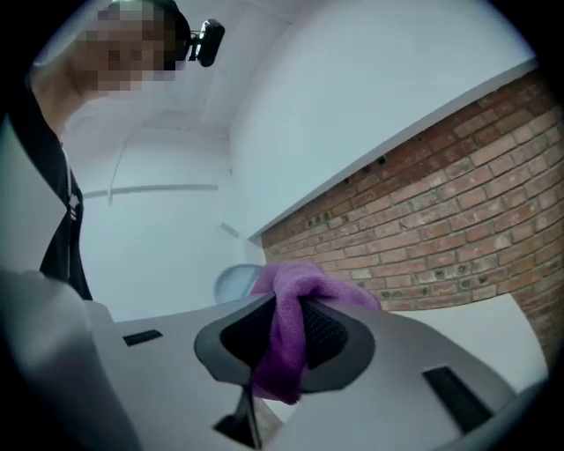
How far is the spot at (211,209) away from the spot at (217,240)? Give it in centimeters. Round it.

37

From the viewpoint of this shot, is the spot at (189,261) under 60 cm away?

no

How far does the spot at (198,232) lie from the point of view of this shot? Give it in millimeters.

1194

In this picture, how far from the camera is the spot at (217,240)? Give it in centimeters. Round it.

126

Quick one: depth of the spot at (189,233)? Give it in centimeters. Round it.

114

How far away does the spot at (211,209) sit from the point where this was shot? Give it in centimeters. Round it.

135

